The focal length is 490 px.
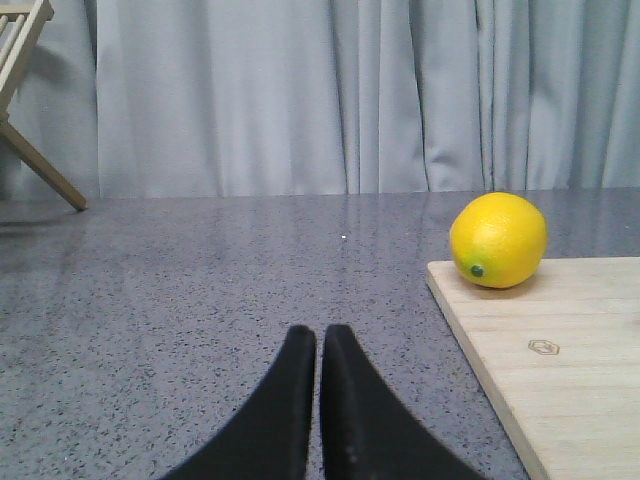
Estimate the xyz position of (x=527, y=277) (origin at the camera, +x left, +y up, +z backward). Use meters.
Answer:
(-0.151, -0.042, -0.361)

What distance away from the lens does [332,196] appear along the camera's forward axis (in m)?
0.728

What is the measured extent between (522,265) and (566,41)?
479 millimetres

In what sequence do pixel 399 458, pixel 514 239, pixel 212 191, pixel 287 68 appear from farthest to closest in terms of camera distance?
1. pixel 212 191
2. pixel 287 68
3. pixel 514 239
4. pixel 399 458

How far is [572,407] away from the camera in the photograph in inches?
9.50

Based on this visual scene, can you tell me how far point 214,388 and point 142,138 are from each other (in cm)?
51.3

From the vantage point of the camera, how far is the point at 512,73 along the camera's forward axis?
0.694 m

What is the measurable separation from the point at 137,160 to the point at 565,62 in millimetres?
624

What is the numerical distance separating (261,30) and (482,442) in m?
0.600

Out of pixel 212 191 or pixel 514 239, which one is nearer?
pixel 514 239

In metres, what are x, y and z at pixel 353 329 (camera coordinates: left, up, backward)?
(-0.023, -0.078, -0.351)

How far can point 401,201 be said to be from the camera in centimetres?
69.2

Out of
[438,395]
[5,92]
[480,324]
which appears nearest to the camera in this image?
[438,395]

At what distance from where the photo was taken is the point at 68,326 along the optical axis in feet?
1.221

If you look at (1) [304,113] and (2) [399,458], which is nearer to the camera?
(2) [399,458]

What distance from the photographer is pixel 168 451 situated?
0.245m

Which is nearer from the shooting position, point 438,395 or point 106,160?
point 438,395

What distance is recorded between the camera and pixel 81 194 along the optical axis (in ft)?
2.444

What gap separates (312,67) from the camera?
0.688 m

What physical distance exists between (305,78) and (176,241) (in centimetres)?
29.7

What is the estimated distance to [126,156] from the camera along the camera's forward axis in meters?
0.723

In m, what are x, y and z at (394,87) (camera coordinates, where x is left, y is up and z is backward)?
(-0.104, 0.186, -0.693)

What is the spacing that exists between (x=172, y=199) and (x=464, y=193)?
1.424 ft
